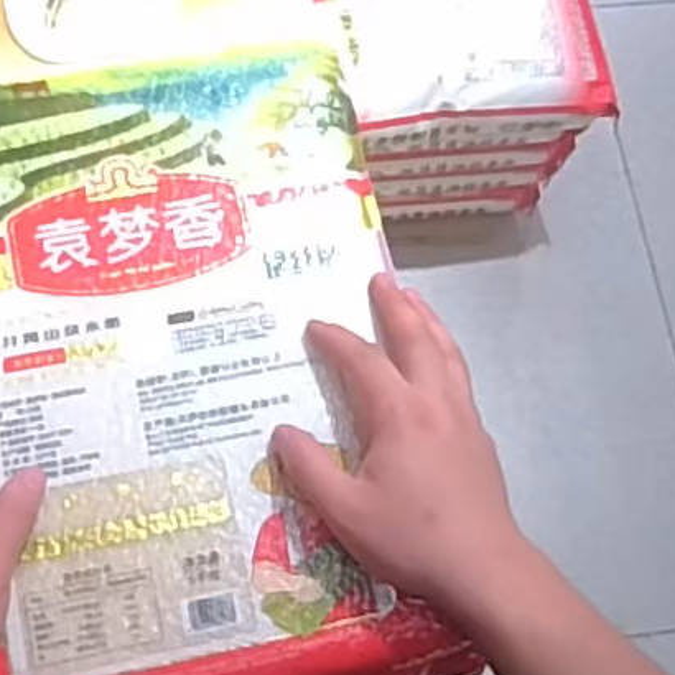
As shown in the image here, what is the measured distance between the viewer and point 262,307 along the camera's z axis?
529 mm

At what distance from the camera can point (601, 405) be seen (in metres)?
1.750

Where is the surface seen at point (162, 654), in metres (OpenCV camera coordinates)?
(-0.085, 0.155, 0.472)

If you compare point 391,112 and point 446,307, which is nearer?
point 391,112

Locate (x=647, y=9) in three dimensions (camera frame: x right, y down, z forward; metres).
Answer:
(0.616, -0.652, 2.016)

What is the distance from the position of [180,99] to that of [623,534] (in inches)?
52.80

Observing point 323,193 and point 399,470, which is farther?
point 323,193

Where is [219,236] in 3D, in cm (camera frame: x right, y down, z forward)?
(-6.5, -5.6, 54.1)

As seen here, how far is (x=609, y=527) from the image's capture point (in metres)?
1.679

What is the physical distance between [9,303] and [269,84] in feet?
0.637

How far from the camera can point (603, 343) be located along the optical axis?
70.52 inches

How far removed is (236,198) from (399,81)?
87.6cm

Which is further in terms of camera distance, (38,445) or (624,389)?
(624,389)

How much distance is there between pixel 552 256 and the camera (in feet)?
6.026

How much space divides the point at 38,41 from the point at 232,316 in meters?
0.217

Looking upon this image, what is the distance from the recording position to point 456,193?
172.0 cm

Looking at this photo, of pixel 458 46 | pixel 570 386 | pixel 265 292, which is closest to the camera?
pixel 265 292

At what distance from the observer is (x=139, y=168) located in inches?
21.59

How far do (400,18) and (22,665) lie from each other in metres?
1.110

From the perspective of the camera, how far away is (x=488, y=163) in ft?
5.343

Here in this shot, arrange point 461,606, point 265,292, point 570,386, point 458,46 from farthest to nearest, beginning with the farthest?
point 570,386
point 458,46
point 265,292
point 461,606

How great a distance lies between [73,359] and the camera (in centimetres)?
50.9

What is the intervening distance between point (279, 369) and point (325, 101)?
0.165 metres
